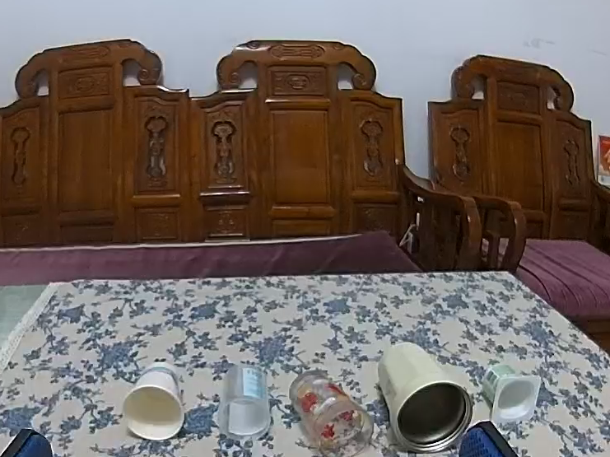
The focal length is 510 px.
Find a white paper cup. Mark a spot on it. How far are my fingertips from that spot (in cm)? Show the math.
Where the fingertips would meet: at (256, 419), depth ≈ 13.1 cm
White paper cup: at (151, 410), depth ≈ 55.0 cm
Forward = object depth − fingertip depth = 55.0 − 13.1 = 41.9 cm
Right of the fingertips ≈ -12.0 cm
Down from the fingertips ≈ 10.3 cm
Distance = √(forward² + right² + down²) = √(41.9² + (-12.0)² + 10.3²) = 44.8 cm
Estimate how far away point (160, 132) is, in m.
1.58
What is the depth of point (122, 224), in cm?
162.0
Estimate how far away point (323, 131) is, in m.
1.60
